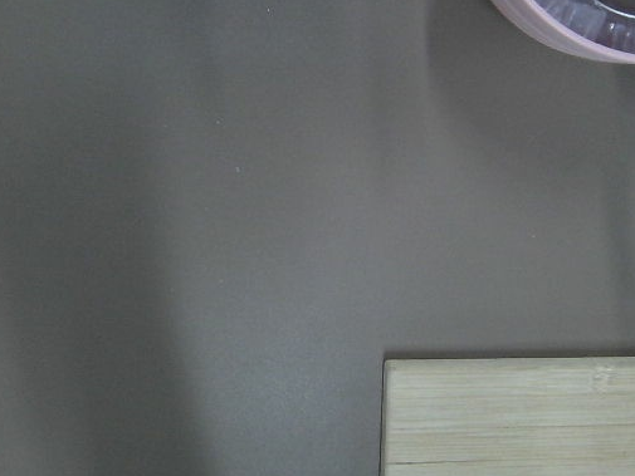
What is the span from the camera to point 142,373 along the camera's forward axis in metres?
0.370

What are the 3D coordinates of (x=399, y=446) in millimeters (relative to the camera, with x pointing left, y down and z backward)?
(-54, 137, -381)

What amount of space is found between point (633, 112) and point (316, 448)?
0.997 ft

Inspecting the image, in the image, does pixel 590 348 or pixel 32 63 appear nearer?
pixel 32 63

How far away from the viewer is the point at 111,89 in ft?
1.151

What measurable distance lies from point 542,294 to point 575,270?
0.089 feet

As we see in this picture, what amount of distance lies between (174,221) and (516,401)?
25.1cm

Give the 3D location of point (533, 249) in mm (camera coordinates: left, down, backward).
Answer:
(-143, 7, -382)

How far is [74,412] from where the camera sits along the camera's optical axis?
369mm

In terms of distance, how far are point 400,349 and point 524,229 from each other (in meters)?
0.114

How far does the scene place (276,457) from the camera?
383mm

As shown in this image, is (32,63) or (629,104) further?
(629,104)

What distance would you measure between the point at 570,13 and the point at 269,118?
177 mm

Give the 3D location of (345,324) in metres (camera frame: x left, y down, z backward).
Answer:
(-0.018, 0.056, -0.377)

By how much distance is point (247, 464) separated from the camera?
382 millimetres

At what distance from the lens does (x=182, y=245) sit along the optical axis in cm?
36.4

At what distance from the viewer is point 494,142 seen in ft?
1.221

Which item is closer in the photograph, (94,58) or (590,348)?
(94,58)

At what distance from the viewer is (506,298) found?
15.10 inches

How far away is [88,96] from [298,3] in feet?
0.454

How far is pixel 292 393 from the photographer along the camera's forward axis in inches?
14.92
